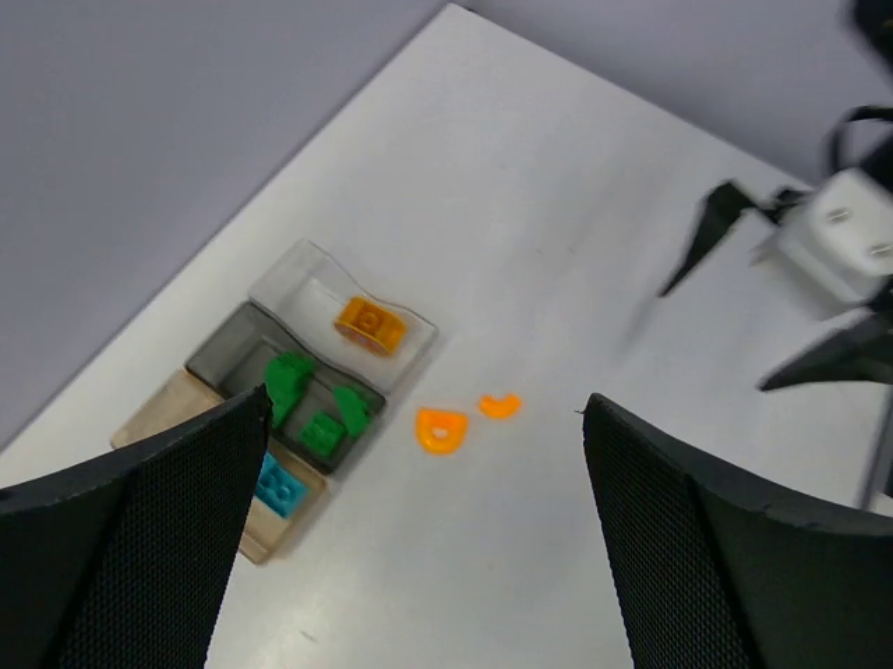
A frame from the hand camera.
Hey, how wide's the green lego located at <321, 435>?
1: 1.7 centimetres
2: 6.9 centimetres
3: 3.4 centimetres
-> 3
Work out how far the green lego located at <321, 435> is from the camera's viewpoint.
1: 49.0 centimetres
2: 80.4 centimetres
-> 1
